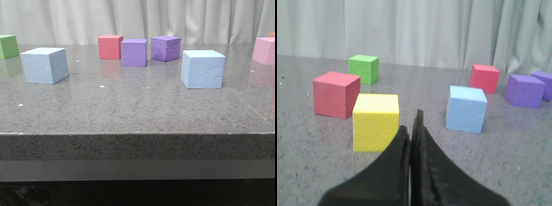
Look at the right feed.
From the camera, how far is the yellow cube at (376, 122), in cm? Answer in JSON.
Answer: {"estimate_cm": 27.7}
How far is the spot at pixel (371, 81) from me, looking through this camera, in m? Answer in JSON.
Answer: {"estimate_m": 0.550}
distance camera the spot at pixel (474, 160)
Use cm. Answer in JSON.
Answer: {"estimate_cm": 29.3}
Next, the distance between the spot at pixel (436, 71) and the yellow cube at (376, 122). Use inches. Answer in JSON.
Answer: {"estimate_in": 19.4}
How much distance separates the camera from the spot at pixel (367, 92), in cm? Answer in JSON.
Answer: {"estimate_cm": 50.0}
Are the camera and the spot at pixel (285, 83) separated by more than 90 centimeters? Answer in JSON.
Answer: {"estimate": false}
